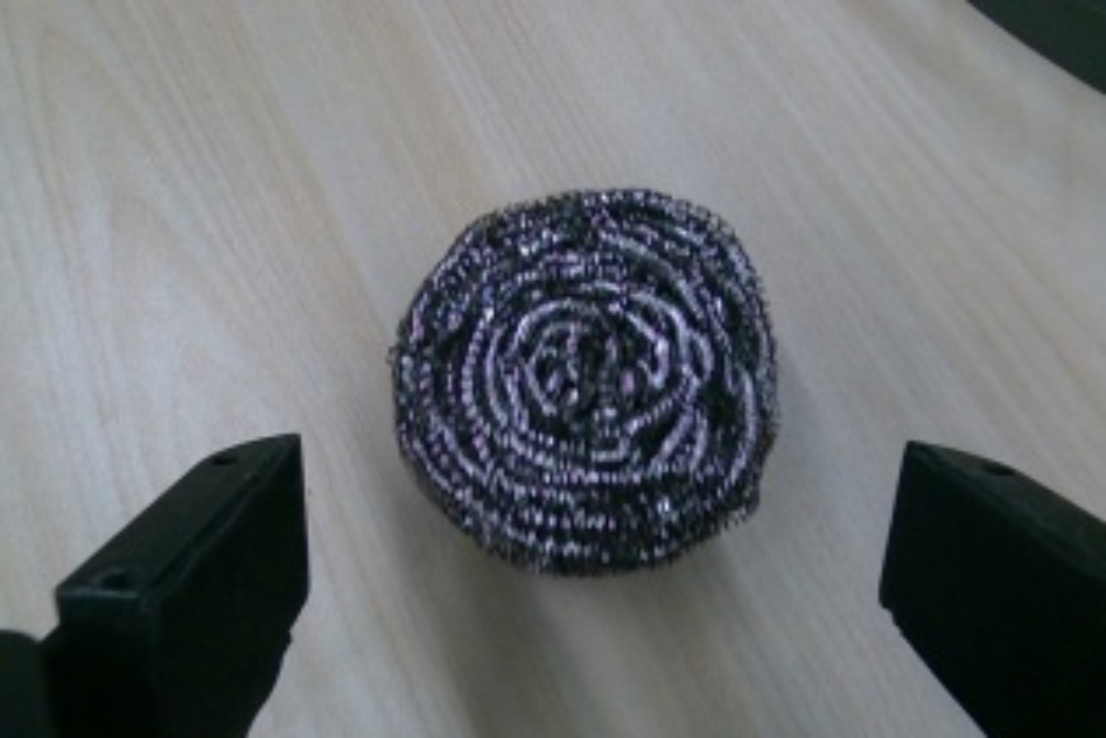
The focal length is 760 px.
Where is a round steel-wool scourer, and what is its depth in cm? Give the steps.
Position in the image: (586, 379)
Opposite edges: (393, 381), (775, 381)
Apparent size = 775 − 393 = 382 px
Actual size ≈ 5.5 cm
Distance from the camera = focal length × actual size / apparent size = 760 × 5.5 / 382 = 10.9 cm
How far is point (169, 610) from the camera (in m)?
0.063
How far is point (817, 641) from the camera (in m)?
0.136
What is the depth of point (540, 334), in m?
0.108
